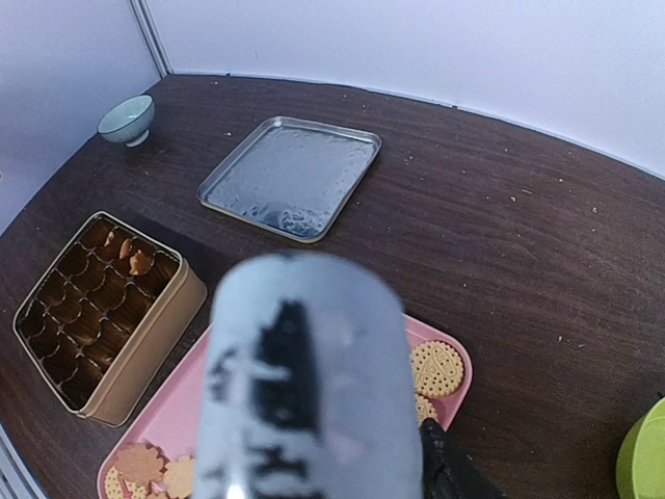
<question>Would a rightward motion of the gripper carry it toward the tray @ (x=287, y=181)?
A) Yes
B) No</question>
<answer>B</answer>
<question>Is the straight-line distance from the robot's fingertips to the ridged tan cookie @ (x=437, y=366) at most 9 centimeters?
A) Yes
B) No</question>
<answer>B</answer>
<question>With respect to the camera, is the tray @ (x=287, y=181) moved farther or closer when it's brought to the ridged tan cookie?
A) farther
B) closer</question>
<answer>B</answer>
